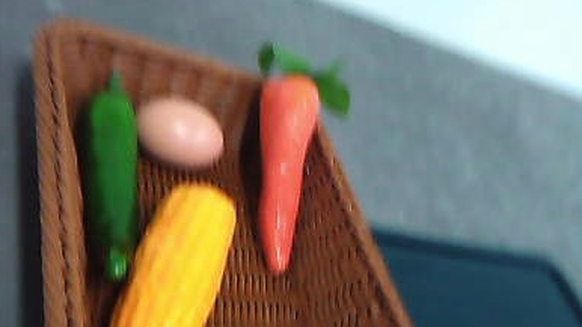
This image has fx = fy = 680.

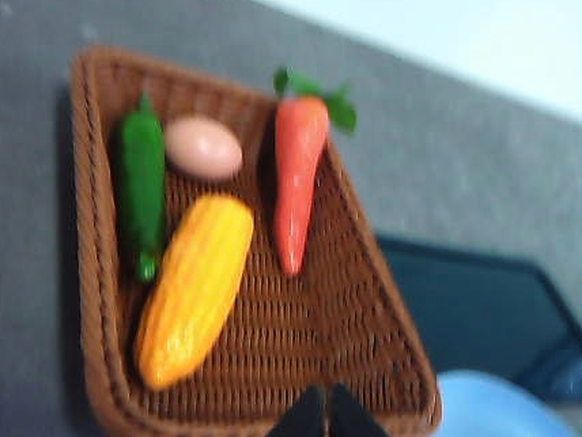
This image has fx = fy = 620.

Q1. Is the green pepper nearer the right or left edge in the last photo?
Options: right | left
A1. left

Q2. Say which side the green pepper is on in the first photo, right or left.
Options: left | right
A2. left

